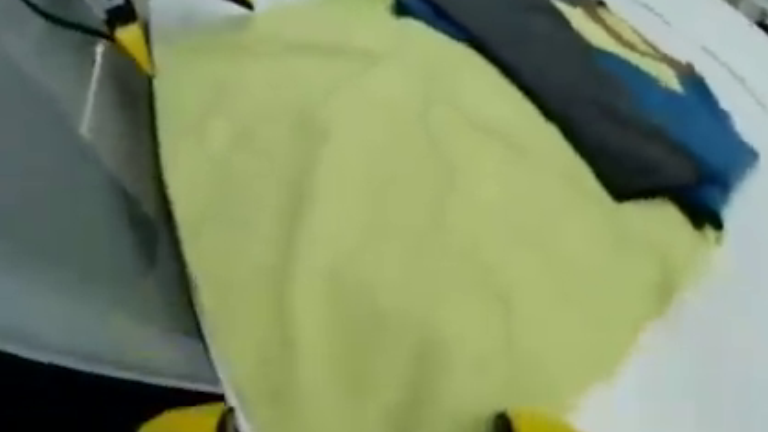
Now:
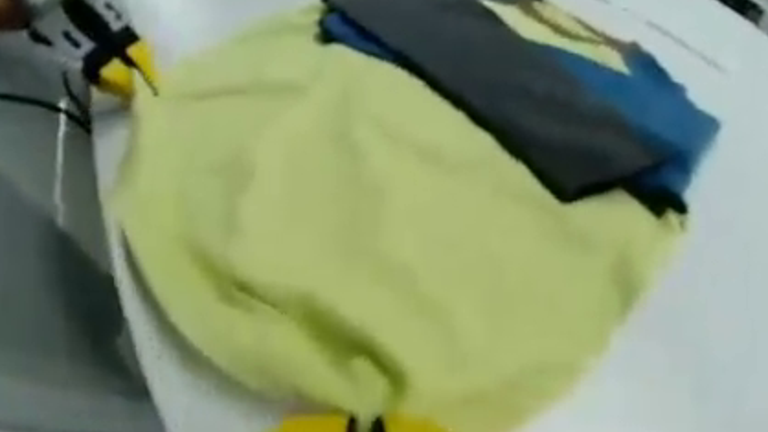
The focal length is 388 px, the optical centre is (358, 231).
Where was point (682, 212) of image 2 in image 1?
[718, 228]
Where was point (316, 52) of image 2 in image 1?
[391, 24]
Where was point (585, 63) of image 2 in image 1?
[644, 76]
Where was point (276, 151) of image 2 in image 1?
[349, 113]
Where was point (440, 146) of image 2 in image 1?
[507, 131]
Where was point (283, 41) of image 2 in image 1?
[358, 8]
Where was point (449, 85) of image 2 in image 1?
[518, 76]
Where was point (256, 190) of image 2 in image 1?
[328, 147]
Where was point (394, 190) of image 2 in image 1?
[463, 166]
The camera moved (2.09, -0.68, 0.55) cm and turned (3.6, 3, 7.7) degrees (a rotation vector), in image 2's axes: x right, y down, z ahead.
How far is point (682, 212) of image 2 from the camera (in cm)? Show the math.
In image 1: (718, 228)
Lens distortion: too large to triangulate
Depth by eye ≈ 15.2 cm
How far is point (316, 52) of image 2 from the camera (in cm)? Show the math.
In image 1: (391, 24)
Lens distortion: too large to triangulate
Depth by eye ≈ 27.5 cm
